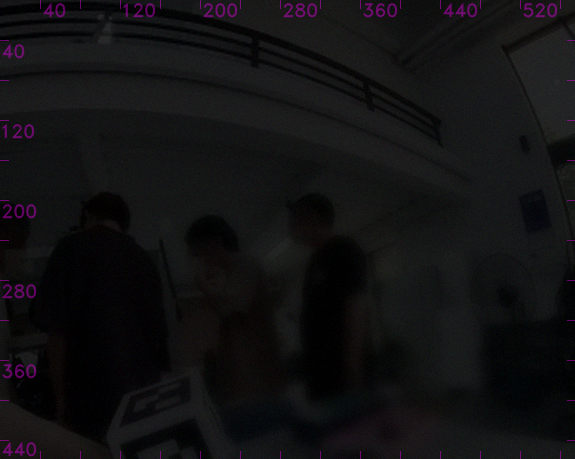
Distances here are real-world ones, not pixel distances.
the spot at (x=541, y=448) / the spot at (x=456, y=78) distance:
4.6 m
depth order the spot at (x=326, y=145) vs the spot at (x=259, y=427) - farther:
The spot at (x=326, y=145)
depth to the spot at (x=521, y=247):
2.5 m
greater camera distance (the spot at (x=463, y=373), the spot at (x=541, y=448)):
The spot at (x=463, y=373)
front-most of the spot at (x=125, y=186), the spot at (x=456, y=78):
The spot at (x=125, y=186)
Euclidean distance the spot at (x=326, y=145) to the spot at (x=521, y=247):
2.5 m
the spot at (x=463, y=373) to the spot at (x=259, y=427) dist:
2.8 m
